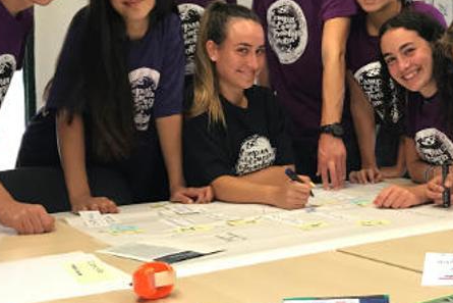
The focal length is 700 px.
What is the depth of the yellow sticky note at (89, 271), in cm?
123.0
